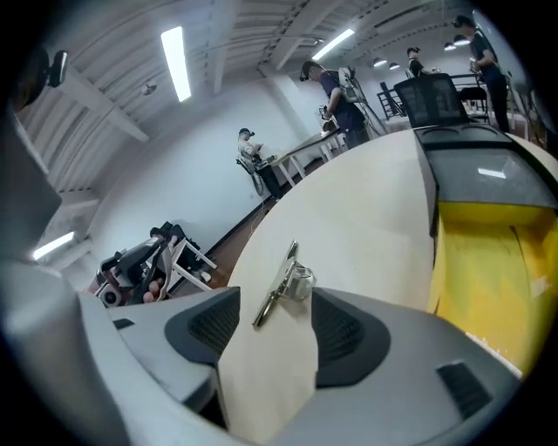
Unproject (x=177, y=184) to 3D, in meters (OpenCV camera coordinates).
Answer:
(-1.853, -0.676, 2.043)

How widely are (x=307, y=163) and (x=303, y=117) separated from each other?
3.691 feet

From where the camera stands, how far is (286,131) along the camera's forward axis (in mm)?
2673

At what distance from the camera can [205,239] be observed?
2519 millimetres

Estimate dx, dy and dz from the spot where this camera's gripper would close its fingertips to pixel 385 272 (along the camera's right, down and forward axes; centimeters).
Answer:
(15.2, 1.6, 3.4)

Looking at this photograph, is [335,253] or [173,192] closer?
[335,253]

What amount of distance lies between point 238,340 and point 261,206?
107.91 inches

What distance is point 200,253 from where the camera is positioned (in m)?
1.975

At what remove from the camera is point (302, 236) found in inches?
11.79

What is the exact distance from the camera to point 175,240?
199.7 centimetres

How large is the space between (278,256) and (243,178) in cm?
253.8

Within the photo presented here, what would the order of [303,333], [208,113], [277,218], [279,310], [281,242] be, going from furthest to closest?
[208,113]
[277,218]
[281,242]
[279,310]
[303,333]

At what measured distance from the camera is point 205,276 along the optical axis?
191.7 centimetres

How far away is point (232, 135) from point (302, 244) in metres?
2.758

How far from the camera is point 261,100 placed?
2240 millimetres

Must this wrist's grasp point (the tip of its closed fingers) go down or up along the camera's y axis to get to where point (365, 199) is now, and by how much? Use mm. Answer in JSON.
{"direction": "up", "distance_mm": 99}

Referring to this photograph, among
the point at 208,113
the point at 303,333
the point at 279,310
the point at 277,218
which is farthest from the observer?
the point at 208,113

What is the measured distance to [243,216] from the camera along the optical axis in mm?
2759

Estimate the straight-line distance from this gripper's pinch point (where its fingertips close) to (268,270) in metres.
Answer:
0.184

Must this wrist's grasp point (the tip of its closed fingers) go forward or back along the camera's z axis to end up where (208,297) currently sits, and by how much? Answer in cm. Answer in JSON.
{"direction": "back", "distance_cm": 2.8}

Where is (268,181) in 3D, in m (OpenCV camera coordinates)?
(-0.164, -0.734, 2.403)

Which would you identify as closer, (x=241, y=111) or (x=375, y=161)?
(x=375, y=161)

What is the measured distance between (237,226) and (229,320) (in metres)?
2.787

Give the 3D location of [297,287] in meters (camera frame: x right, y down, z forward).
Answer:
(0.031, 0.104, 0.192)

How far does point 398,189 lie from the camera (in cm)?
21.5

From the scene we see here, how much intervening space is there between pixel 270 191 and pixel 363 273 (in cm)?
247.6

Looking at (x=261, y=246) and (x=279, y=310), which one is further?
(x=261, y=246)
